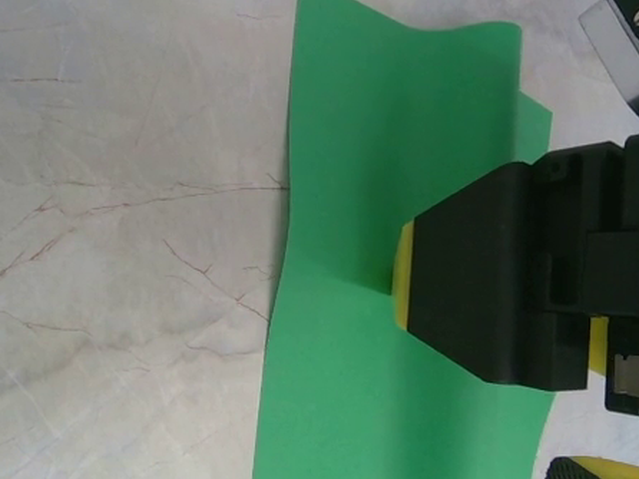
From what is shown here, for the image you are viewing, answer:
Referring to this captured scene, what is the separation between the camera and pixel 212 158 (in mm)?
168

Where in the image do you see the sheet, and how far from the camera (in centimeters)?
[384,402], 21.5 centimeters

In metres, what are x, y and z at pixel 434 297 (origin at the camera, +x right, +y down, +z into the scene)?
(0.034, 0.017, 0.171)

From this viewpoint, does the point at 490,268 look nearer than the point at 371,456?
Yes

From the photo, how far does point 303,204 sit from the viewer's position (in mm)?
190

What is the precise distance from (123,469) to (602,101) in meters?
0.313

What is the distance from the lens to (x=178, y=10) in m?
0.162

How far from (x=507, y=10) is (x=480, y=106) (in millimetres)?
62

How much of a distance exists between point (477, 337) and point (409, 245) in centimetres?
3.9

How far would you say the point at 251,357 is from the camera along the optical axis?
17.6 centimetres

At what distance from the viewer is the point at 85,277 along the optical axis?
142 mm

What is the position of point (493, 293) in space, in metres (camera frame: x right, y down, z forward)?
(0.046, 0.015, 0.156)

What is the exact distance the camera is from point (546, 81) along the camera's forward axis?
0.293m

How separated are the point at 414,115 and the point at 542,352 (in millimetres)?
112

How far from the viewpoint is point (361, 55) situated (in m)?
0.209

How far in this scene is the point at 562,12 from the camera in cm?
30.4

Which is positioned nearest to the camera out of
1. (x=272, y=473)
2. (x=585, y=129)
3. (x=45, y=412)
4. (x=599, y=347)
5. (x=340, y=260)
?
(x=45, y=412)

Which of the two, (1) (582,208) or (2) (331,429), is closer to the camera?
(1) (582,208)
